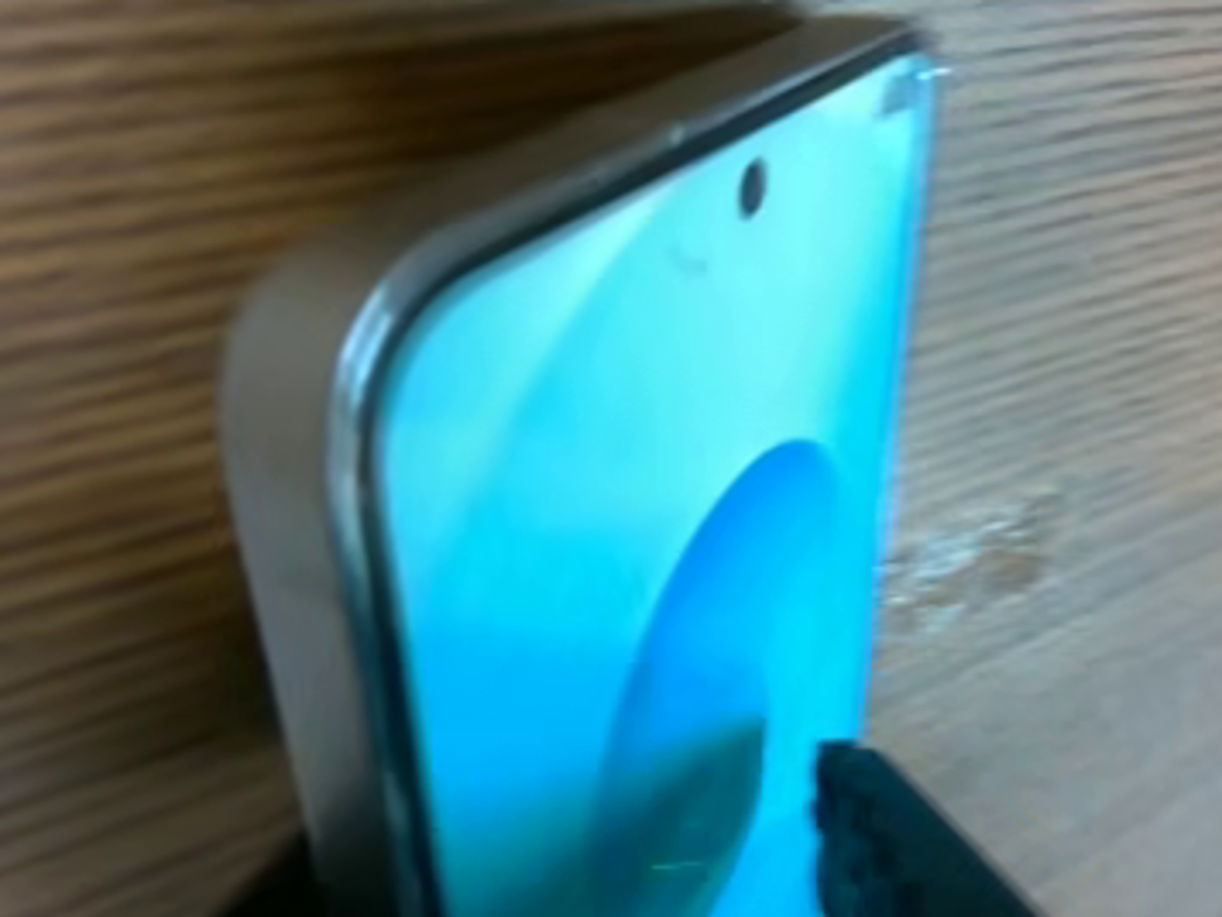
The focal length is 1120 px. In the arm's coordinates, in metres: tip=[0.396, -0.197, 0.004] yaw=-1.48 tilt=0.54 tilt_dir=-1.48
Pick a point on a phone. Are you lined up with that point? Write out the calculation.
Phone: at (557, 400)
Spot straight below the gripper: (643, 799)
Offset right in the picture: about -0.011 m
Offset up in the picture: about 0.044 m
Picture right, in the arm's axes = (cos(yaw), sin(yaw)) = (cos(-1.48), sin(-1.48)) = (0.091, -0.996)
Picture up, in the arm's axes = (-sin(yaw), cos(yaw)) = (0.996, 0.091)
Move = offset right * picture right + offset up * picture up = -0.011 * (0.091, -0.996) + 0.044 * (0.996, 0.091) = (0.043, 0.015) m
Target = tip + move = (0.396, -0.197) + (0.043, 0.015) = (0.439, -0.182) m
Distance to move = sqrt(0.043^2 + 0.015^2) = 0.046 m
Lined up (within 0.02 m)? 0.046 >= 0.02, so no
